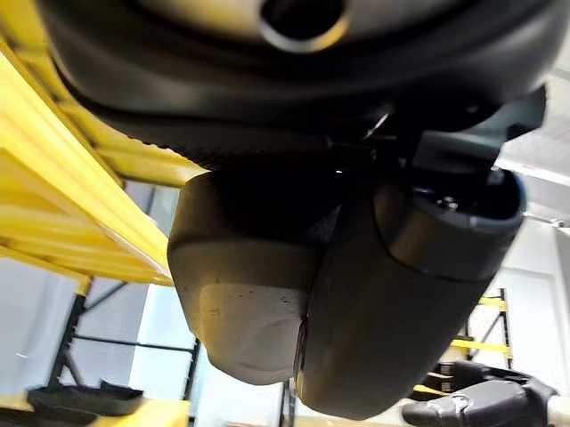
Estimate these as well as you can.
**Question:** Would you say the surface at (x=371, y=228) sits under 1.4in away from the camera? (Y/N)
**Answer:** N

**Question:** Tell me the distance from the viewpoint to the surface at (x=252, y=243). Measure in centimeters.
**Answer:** Roughly 10.2cm from the viewpoint.

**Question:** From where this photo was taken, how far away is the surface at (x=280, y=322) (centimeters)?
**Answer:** I'd estimate 12.9cm.

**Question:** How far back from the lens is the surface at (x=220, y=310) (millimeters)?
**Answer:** Somewhere near 126mm.

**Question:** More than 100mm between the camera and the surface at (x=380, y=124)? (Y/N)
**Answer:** N

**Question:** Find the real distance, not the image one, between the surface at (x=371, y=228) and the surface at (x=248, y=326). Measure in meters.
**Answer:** approx 0.091m

